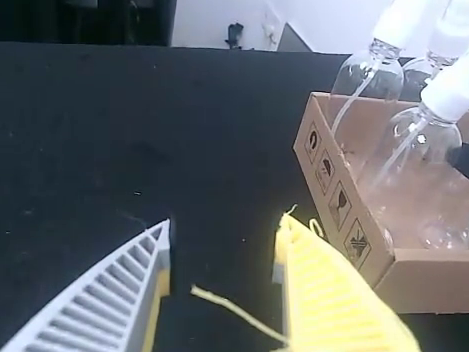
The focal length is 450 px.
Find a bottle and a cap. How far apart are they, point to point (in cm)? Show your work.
Bottle: at (454, 31), depth: about 26.1 cm
Cap: at (401, 17), depth: about 25.5 cm
Difference across the image: about 3.3 cm
Depth difference = 26.1 - 25.5 = 0.6 cm
Total distance = sqrt(difference across the image^2 + depth difference^2) = sqrt(3.3^2 + 0.6^2) = 3.4 cm
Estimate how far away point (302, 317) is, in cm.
10.1
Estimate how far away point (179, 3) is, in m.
1.90
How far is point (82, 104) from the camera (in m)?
0.38
